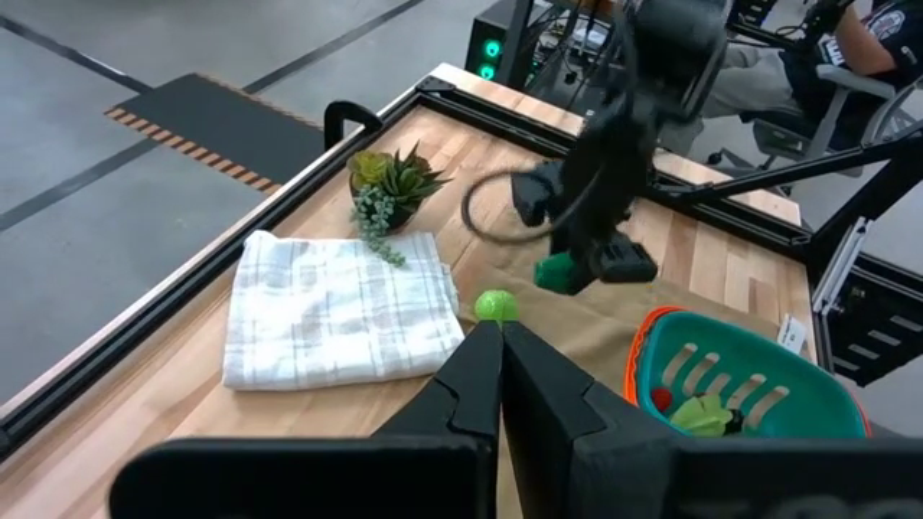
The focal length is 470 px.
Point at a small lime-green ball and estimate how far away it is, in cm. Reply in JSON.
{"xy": [495, 307], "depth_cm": 54.6}
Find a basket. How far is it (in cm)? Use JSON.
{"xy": [697, 355], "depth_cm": 53.7}
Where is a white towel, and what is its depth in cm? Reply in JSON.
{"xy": [341, 319], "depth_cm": 51.8}
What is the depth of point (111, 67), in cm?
225.3
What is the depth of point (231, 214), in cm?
175.4
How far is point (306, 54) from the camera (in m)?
2.66
